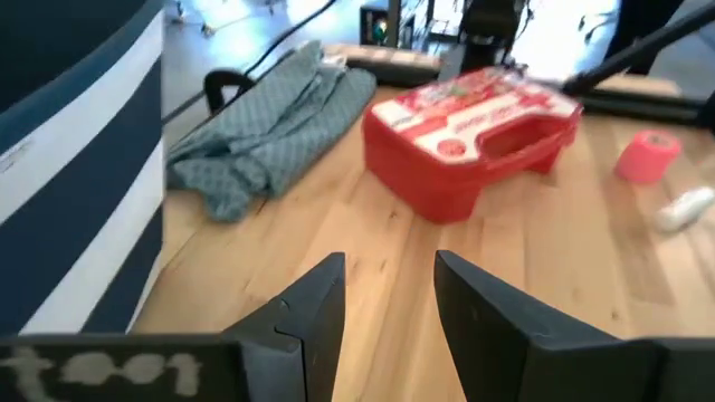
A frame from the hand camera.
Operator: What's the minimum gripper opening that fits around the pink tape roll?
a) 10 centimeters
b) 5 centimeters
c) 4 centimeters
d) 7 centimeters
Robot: b
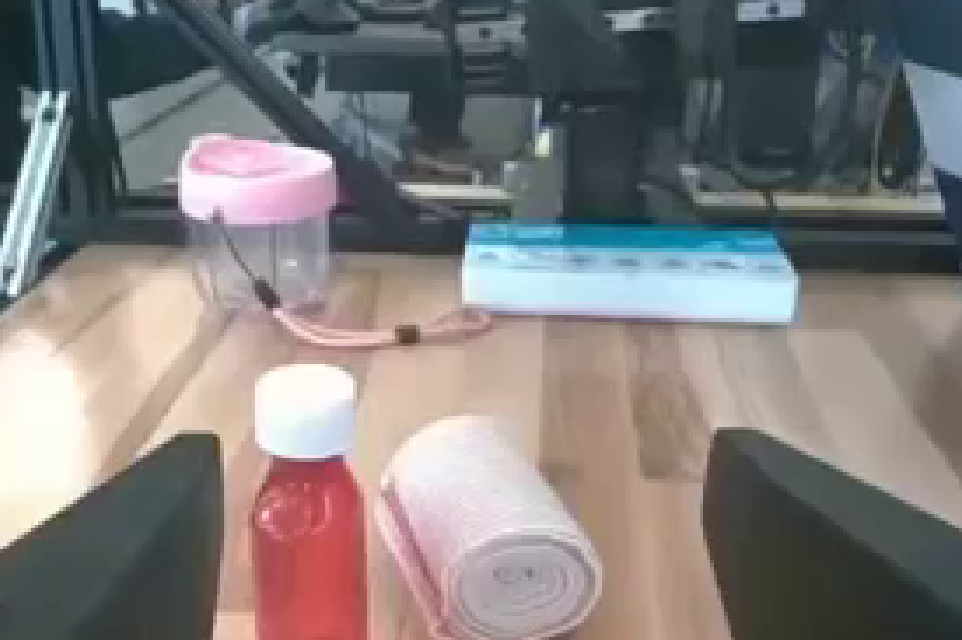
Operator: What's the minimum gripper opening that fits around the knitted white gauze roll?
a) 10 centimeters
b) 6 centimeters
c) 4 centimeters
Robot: b
